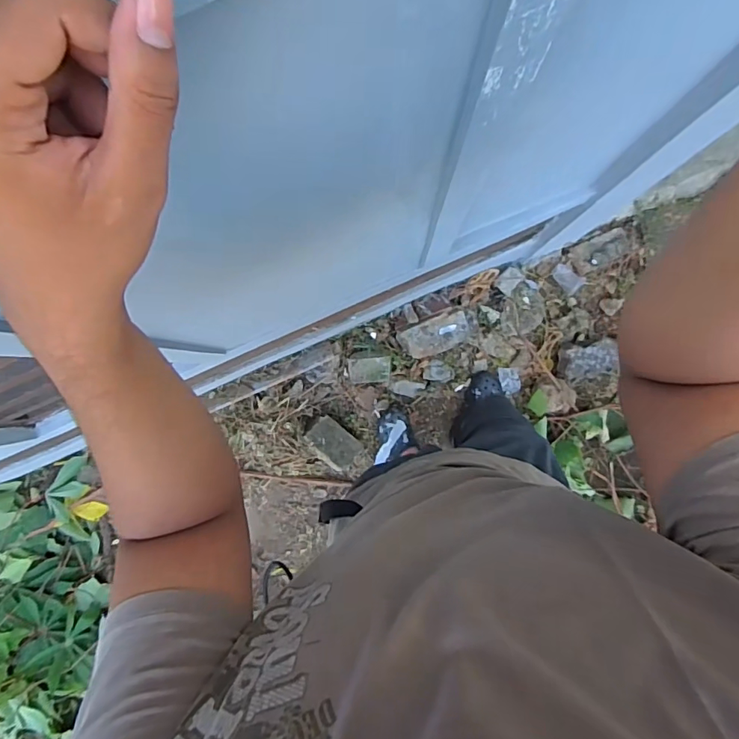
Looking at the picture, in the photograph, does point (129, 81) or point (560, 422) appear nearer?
point (129, 81)

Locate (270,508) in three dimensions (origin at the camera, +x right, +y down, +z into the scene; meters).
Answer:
(-0.320, 0.450, 1.598)

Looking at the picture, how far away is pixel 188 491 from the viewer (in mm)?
354

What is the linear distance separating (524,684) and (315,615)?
13.7 cm

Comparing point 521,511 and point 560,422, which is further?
point 560,422

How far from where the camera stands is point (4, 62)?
0.448 feet

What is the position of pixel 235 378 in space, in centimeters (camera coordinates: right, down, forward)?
(-38.2, 2.5, 141.8)

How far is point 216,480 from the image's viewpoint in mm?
376

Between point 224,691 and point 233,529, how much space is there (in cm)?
13.1

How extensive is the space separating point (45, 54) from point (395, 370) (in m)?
1.387

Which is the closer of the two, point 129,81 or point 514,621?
point 129,81

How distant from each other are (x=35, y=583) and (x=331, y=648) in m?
1.697

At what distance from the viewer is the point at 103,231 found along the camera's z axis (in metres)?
0.175

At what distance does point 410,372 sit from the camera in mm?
1517

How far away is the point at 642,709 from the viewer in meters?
0.208

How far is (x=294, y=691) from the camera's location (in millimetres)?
260

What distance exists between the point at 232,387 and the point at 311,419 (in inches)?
9.98

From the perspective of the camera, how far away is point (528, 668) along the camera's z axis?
238mm

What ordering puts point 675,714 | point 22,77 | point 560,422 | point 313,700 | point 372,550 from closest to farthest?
point 22,77
point 675,714
point 313,700
point 372,550
point 560,422

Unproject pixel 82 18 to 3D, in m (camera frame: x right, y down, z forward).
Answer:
(-0.084, -0.103, 0.145)

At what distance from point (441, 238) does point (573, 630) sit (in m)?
0.649

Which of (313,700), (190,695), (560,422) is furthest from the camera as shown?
(560,422)

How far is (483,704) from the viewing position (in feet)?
0.733
